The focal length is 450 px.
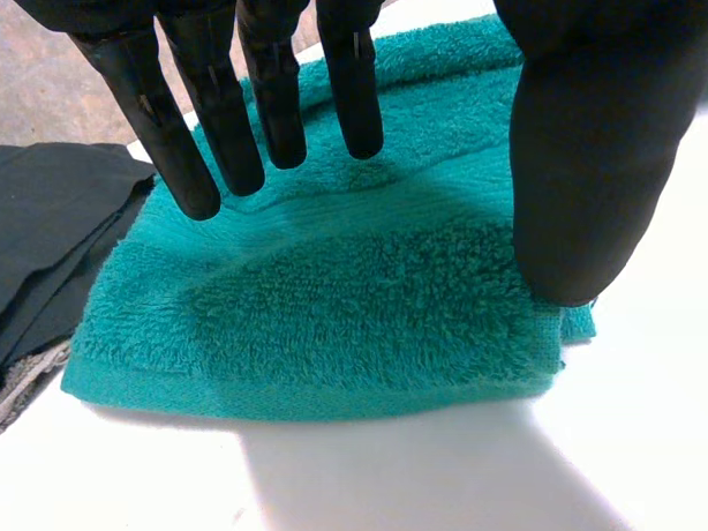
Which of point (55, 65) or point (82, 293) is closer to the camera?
point (82, 293)

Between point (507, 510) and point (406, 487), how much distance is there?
0.03 meters

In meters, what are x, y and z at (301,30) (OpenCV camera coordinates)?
(-0.074, -0.332, 0.635)

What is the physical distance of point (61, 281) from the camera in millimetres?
234

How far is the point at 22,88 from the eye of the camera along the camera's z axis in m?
0.53

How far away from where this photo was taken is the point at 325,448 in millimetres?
153

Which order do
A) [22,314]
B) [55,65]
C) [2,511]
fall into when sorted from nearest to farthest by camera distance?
1. [2,511]
2. [22,314]
3. [55,65]

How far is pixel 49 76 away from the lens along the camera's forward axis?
21.23 inches

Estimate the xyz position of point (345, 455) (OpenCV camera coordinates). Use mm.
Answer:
(-3, 63, 150)

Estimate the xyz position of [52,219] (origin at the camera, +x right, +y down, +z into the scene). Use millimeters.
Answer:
(-180, -27, 266)

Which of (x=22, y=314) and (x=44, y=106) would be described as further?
(x=44, y=106)

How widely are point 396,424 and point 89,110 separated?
23.82 inches

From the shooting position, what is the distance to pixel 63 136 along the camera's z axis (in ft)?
1.88

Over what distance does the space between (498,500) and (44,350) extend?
21.2 cm

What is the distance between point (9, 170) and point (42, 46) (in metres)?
0.30

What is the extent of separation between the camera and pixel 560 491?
0.419 ft

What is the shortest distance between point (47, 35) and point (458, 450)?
0.64 metres

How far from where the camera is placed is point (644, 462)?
0.420ft

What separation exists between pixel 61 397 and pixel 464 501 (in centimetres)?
17.6

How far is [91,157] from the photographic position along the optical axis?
32.3 centimetres

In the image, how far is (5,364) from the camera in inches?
8.16

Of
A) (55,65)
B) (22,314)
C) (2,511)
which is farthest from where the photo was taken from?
(55,65)
